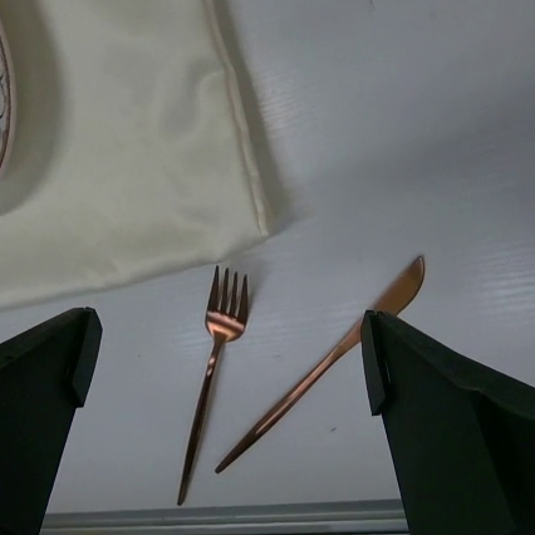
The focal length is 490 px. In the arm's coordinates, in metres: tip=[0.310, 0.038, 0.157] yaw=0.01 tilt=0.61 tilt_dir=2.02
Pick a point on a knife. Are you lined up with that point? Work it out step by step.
Knife: at (405, 286)
Spot straight below the gripper: (310, 214)
Offset right in the picture ~ 0.055 m
Offset up in the picture ~ -0.039 m
Picture right, in the arm's axes = (cos(yaw), sin(yaw)) = (cos(0.01), sin(0.01)) = (1.000, 0.010)
Picture up, in the arm's axes = (-sin(yaw), cos(yaw)) = (-0.010, 1.000)
Move = offset right * picture right + offset up * picture up = 0.055 * (1.000, 0.010) + (-0.039) * (-0.010, 1.000) = (0.055, -0.038) m
Target = tip + move = (0.310, 0.038) + (0.055, -0.038) = (0.365, 0.000) m
Distance to move = sqrt(0.055**2 + (-0.038)**2) = 0.067 m
Lined up (within 0.02 m)? 0.067 >= 0.02, so no
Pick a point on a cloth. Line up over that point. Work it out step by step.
Cloth: at (128, 182)
Spot straight below the gripper: (310, 214)
Offset right in the picture ~ -0.108 m
Offset up in the picture ~ 0.015 m
Picture right, in the arm's axes = (cos(yaw), sin(yaw)) = (cos(0.01), sin(0.01)) = (1.000, 0.010)
Picture up, in the arm's axes = (-sin(yaw), cos(yaw)) = (-0.010, 1.000)
Move = offset right * picture right + offset up * picture up = -0.108 * (1.000, 0.010) + 0.015 * (-0.010, 1.000) = (-0.108, 0.014) m
Target = tip + move = (0.310, 0.038) + (-0.108, 0.014) = (0.202, 0.052) m
Distance to move = sqrt((-0.108)**2 + 0.014**2) = 0.109 m
Lined up to begin with (within 0.02 m)? 0.109 >= 0.02, so no
